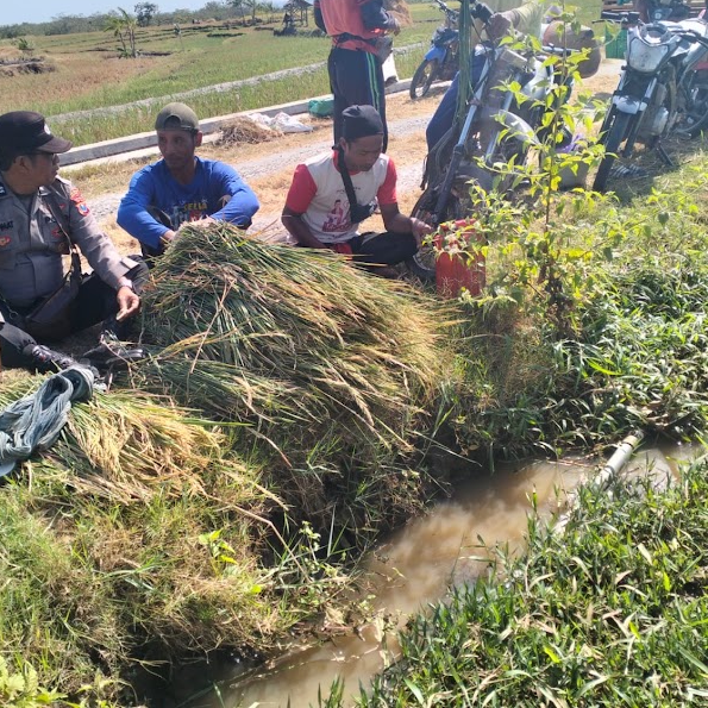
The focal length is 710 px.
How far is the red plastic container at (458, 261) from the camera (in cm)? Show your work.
Endpoints: (452, 221), (458, 296)
Real span ≈ 36.5 cm
Apparent span = √((458 - 452)² + (296 - 221)²) = 75 px
Depth = focal length · real span / apparent span = 710 · 36.5 / 75 = 345.5 cm
